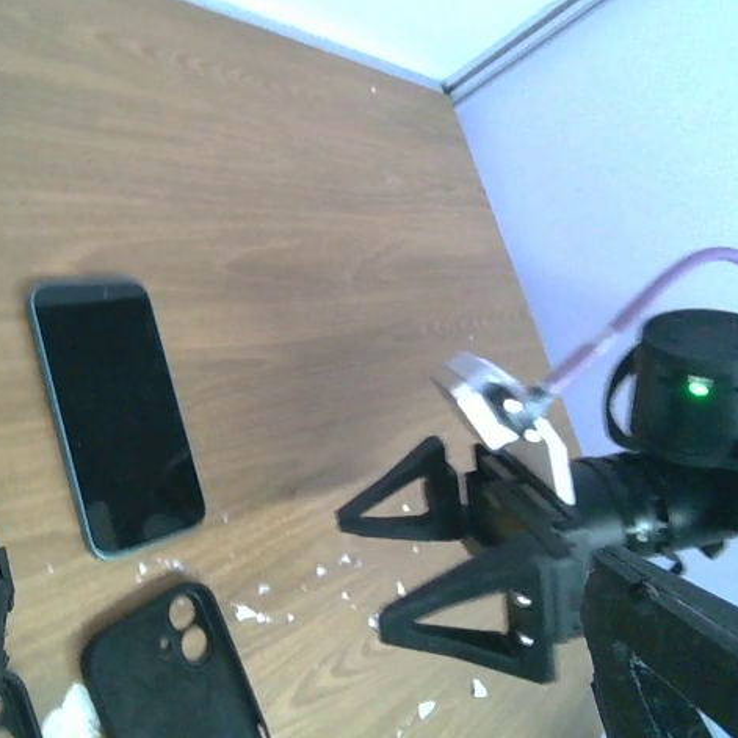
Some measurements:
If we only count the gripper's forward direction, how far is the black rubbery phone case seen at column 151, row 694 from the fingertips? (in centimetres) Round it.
13

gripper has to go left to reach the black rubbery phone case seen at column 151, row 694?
Yep.

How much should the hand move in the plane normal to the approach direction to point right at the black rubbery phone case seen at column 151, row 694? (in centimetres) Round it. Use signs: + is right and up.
[-7, -20]

